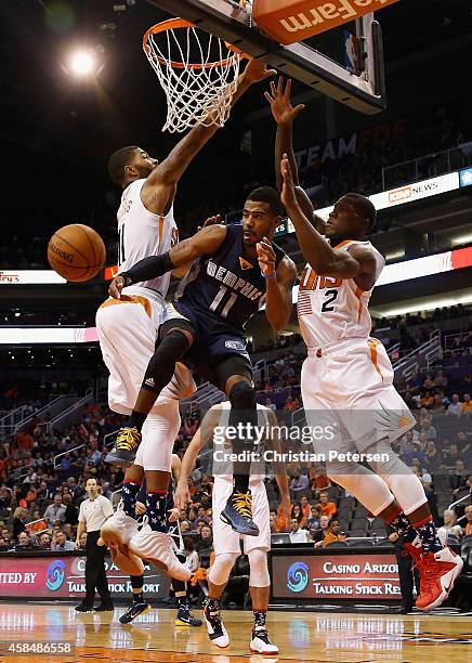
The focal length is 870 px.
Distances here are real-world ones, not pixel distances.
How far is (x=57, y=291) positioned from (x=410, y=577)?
21.5 meters

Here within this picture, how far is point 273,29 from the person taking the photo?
5676 millimetres

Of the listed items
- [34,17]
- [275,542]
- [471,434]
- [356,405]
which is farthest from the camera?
[34,17]

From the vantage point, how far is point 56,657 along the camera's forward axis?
4816 mm

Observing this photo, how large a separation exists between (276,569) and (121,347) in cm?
620

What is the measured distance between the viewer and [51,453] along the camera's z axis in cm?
2467

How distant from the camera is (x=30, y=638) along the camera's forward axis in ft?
20.3

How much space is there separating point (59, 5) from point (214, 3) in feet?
42.4

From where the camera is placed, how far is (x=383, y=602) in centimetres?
1016

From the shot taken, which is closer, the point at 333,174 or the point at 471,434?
the point at 471,434

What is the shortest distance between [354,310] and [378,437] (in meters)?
0.84

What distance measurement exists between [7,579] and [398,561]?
7.80 meters

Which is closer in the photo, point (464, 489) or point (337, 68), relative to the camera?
point (337, 68)

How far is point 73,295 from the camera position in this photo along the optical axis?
29234 millimetres

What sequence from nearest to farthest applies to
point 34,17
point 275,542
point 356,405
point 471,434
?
point 356,405 → point 275,542 → point 471,434 → point 34,17

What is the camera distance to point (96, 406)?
27516 millimetres

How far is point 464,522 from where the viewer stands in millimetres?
12188

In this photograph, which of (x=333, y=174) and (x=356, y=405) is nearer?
(x=356, y=405)

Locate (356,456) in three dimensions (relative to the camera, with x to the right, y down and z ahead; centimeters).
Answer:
(72, 75, 521)

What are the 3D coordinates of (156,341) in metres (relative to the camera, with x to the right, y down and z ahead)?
(-0.52, 0.07, 5.68)

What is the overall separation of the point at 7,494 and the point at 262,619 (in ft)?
53.3

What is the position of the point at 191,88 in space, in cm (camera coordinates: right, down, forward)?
(-35, -192, 687)

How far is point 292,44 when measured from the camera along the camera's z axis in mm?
5867
